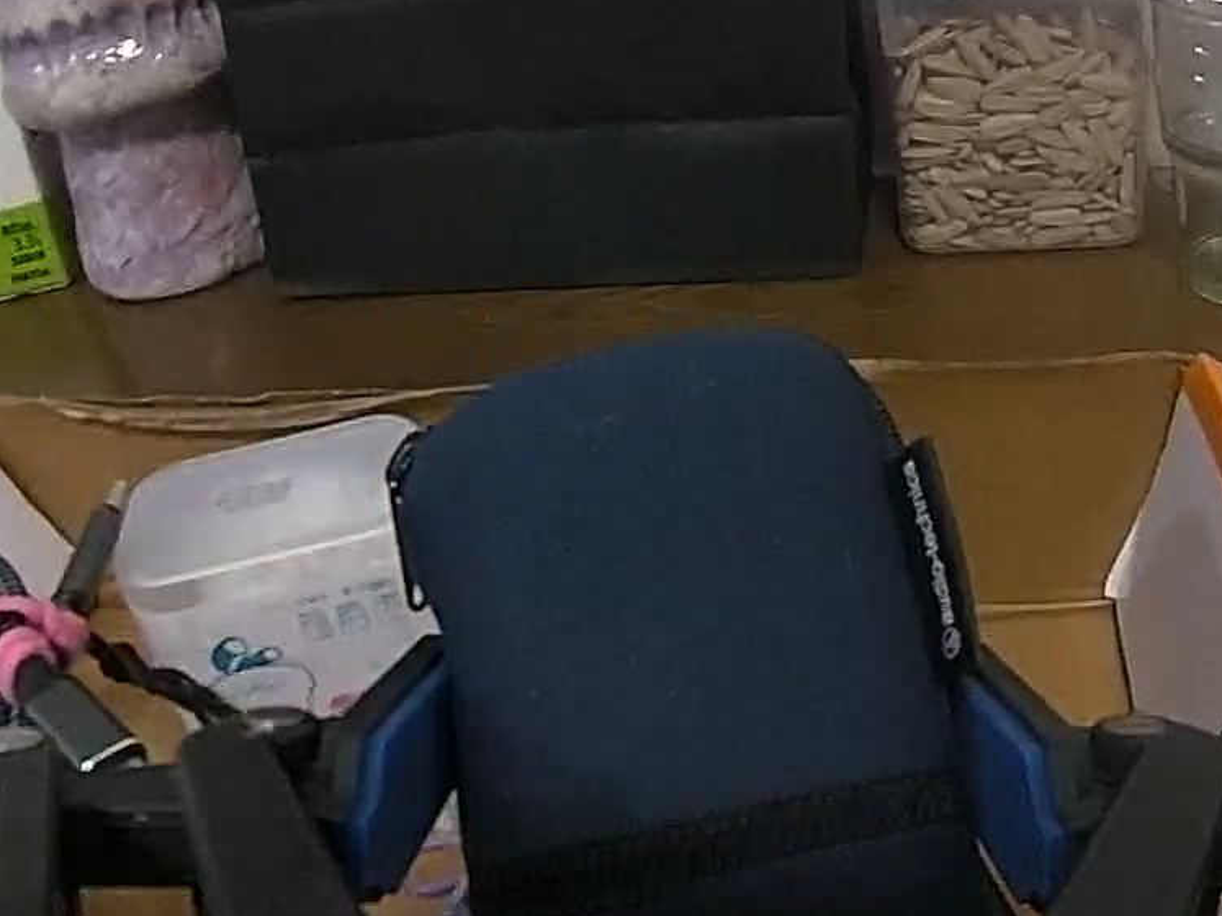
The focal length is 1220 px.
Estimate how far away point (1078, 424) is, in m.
0.262
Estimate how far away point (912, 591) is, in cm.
13.6
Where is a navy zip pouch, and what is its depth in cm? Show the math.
Pixel: (691, 588)
Opposite edges: (451, 713), (966, 642)
Apparent size = √((966 - 451)² + (713 - 642)²) = 520 px
Actual size ≈ 5.8 cm
Depth = focal length · actual size / apparent size = 1220 · 5.8 / 520 = 13.6 cm
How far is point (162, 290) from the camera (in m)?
0.541
